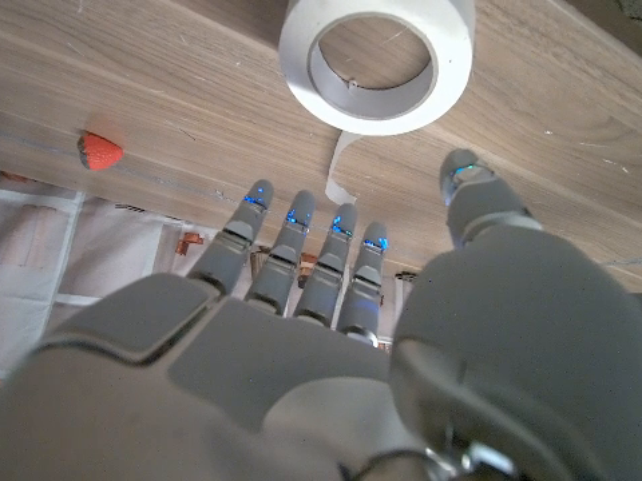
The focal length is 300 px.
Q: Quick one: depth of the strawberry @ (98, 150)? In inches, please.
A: About 15.9in.
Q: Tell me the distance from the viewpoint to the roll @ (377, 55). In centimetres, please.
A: About 20.2cm.
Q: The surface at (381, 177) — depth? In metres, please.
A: About 0.361m.
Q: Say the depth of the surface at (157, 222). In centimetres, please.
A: About 74.9cm.
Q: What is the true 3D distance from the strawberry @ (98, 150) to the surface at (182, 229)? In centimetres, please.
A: About 37.3cm.
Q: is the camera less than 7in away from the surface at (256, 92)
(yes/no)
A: No.
